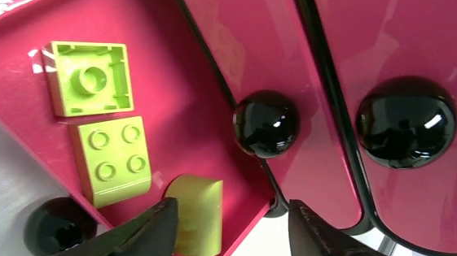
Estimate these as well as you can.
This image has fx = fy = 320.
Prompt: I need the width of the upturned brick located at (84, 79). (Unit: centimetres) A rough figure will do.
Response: Around 3 cm across.

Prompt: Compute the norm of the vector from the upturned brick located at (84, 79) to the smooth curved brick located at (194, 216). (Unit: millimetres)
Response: Roughly 86 mm.

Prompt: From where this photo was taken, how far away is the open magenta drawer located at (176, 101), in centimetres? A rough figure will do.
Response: Somewhere near 20 cm.

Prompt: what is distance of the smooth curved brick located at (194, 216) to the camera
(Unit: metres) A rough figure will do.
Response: It's about 0.17 m away.

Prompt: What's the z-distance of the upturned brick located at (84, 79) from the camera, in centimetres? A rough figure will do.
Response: It's 14 cm away.

